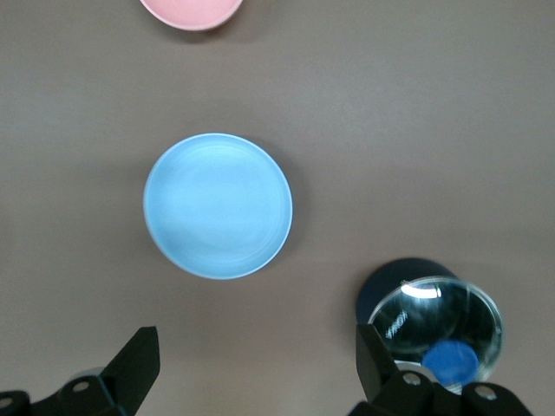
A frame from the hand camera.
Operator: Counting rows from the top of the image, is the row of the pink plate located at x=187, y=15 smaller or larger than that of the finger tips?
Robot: smaller
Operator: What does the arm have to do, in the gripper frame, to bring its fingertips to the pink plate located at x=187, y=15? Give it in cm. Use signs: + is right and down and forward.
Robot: -9.9, -26.7, 27.7
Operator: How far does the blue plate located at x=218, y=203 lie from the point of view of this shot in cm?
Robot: 46.1
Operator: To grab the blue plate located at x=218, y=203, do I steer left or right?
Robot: left
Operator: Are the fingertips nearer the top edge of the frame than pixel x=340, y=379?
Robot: yes
